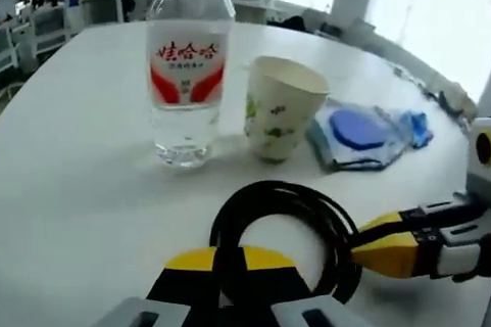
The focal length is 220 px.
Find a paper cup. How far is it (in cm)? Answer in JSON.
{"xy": [286, 93], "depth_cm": 14.6}
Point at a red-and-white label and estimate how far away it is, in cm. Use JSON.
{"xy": [186, 61], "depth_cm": 11.5}
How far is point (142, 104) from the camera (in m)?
0.249
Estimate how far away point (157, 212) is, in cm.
14.9
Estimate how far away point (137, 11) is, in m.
1.783
